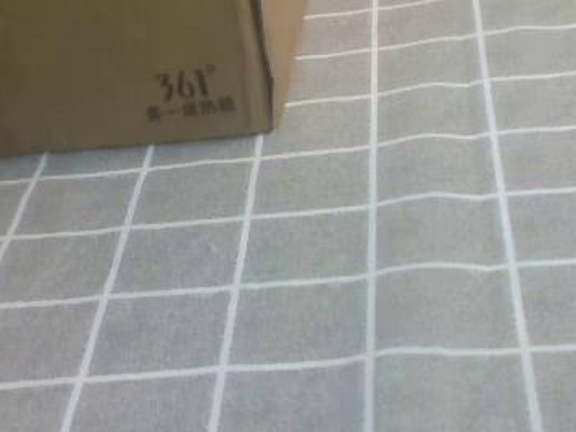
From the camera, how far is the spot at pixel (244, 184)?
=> Around 38.7 cm.
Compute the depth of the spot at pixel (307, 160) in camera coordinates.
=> Its depth is about 39.3 cm.
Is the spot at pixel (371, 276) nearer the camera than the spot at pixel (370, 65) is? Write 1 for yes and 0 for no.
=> 1
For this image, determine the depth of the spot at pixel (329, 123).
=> Looks like 41.1 cm.
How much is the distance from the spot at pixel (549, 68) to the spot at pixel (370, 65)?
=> Looks like 7.9 cm.
